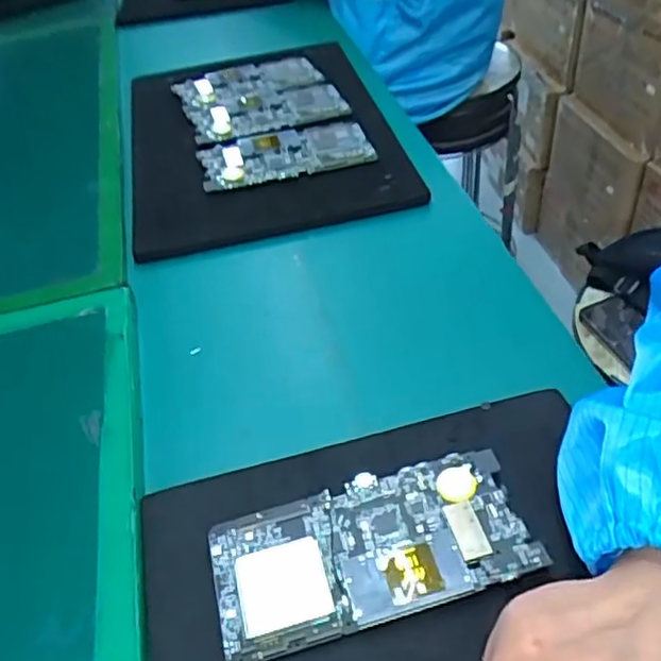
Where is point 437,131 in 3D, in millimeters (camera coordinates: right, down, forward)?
(186, -347, 1124)

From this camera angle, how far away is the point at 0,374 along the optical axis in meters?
0.443

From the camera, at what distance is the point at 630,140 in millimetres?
1180

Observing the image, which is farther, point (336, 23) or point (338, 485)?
point (336, 23)

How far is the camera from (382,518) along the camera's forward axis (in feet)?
1.092

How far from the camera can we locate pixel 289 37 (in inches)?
40.71

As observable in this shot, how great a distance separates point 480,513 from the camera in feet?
1.072

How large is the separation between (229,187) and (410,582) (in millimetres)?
382

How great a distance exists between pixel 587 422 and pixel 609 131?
3.528ft

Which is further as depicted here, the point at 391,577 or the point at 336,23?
the point at 336,23

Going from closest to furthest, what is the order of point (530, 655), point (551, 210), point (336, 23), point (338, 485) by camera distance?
point (530, 655) < point (338, 485) < point (336, 23) < point (551, 210)

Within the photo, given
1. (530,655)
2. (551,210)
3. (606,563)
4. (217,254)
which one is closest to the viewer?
(530,655)

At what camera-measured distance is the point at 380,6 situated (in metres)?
0.953

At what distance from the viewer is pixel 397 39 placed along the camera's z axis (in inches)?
38.07

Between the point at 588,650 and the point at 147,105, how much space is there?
64.5cm

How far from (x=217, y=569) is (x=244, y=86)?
1.735 feet

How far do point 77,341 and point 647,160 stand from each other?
106.1cm

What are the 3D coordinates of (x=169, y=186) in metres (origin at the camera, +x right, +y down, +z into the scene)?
(-0.139, -0.124, 0.556)

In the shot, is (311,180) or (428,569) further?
(311,180)

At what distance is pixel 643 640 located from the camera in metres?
0.225

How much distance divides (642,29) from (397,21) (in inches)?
17.57

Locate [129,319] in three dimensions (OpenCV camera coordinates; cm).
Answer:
(-14.1, -0.8, 45.3)

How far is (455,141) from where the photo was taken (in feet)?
3.807
